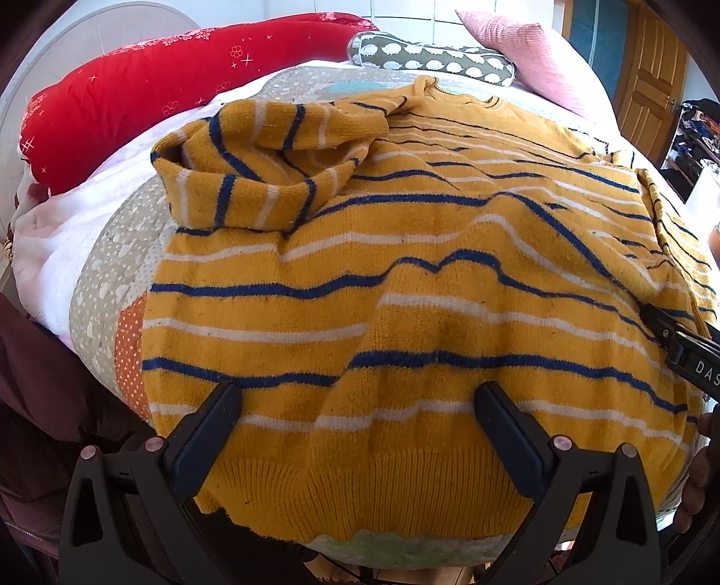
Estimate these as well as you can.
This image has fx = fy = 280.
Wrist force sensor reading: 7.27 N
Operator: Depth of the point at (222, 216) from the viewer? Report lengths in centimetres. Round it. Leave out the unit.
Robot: 12
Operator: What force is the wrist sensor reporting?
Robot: 7.27 N
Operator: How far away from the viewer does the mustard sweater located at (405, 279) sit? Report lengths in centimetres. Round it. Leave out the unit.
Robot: 10
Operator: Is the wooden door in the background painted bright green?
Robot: No, it's brown.
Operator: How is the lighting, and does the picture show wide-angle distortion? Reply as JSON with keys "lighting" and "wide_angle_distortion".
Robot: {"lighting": "bright", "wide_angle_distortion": true}
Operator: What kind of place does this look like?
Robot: It looks like a bedroom, with clothing laid out on a bed.
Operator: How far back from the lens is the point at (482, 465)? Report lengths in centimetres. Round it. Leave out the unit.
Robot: 8
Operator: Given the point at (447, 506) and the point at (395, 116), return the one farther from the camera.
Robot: point at (395, 116)
